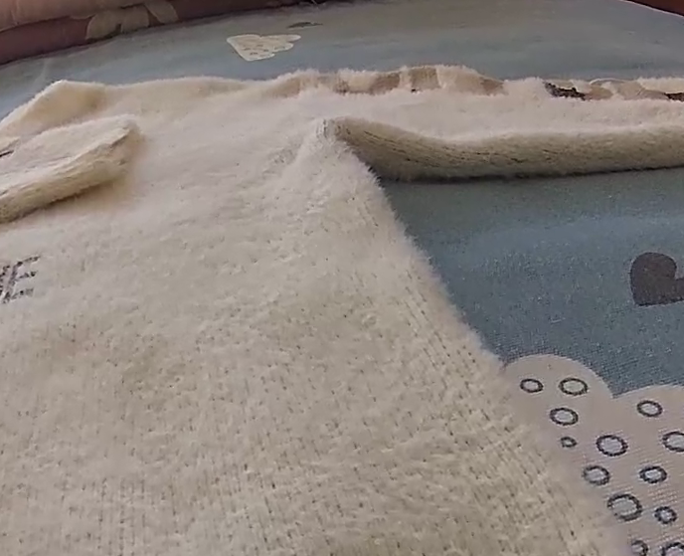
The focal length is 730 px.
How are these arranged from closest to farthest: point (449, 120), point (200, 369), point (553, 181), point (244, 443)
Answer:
point (244, 443) < point (200, 369) < point (553, 181) < point (449, 120)

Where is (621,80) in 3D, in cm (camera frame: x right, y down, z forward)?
(21.9, -15.9, 53.4)

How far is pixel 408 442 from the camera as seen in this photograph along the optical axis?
0.19 meters

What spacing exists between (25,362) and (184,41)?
639 millimetres

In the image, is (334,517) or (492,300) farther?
(492,300)

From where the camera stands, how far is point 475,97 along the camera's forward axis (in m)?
0.45

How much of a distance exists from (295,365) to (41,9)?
0.84 m

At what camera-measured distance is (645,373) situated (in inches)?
8.78

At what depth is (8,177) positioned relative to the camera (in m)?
0.38

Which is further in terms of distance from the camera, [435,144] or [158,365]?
[435,144]

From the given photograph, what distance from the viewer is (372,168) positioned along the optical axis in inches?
13.87

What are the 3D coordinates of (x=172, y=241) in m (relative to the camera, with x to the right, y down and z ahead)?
(-0.068, -0.016, 0.296)

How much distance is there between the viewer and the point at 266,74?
0.58 metres

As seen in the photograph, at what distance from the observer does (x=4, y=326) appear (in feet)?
0.83

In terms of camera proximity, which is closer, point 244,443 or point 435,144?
point 244,443

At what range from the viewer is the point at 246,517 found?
16.6 cm

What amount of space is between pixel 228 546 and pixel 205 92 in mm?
379

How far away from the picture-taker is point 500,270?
0.911ft

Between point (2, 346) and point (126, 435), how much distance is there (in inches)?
2.99

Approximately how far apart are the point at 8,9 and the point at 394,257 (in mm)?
812

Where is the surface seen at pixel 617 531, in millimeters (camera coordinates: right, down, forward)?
(63, 51, 148)

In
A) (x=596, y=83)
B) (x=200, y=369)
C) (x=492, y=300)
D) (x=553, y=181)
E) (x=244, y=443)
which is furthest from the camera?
(x=596, y=83)

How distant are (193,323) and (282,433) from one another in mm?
66
